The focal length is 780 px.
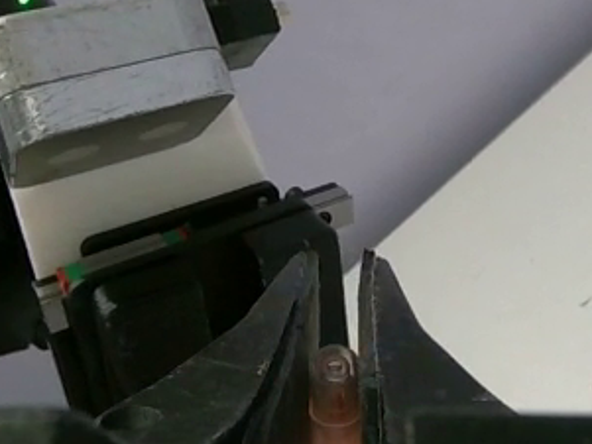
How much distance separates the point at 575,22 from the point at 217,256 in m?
0.683

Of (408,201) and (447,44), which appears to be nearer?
(447,44)

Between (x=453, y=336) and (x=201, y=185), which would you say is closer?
(x=201, y=185)

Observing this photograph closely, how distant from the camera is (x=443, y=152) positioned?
2.633ft

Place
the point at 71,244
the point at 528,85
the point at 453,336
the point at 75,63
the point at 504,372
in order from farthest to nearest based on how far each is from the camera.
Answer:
the point at 528,85, the point at 453,336, the point at 504,372, the point at 71,244, the point at 75,63

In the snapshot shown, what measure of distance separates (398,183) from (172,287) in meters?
0.652

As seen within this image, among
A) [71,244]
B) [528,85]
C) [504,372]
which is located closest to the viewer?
[71,244]

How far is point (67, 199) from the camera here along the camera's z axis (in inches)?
6.96

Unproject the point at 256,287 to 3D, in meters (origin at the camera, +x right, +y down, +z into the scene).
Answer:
(-0.009, 0.016, 0.189)

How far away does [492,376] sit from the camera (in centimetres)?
61.9

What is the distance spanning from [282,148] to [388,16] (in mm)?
162

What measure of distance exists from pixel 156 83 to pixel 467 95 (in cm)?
66.9

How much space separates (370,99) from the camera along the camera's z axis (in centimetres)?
74.8

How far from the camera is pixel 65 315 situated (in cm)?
18.1

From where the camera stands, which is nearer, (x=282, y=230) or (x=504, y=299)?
(x=282, y=230)

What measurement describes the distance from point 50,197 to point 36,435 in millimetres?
146

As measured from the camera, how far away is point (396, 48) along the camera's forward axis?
72.7 centimetres

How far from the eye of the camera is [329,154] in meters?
0.770

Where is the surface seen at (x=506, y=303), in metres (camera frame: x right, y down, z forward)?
(0.178, 0.069, 0.646)

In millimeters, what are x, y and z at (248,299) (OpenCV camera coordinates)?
(-11, 19, 192)

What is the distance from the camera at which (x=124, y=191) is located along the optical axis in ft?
0.599

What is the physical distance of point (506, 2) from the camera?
2.392ft

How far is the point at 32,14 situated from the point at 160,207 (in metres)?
0.062
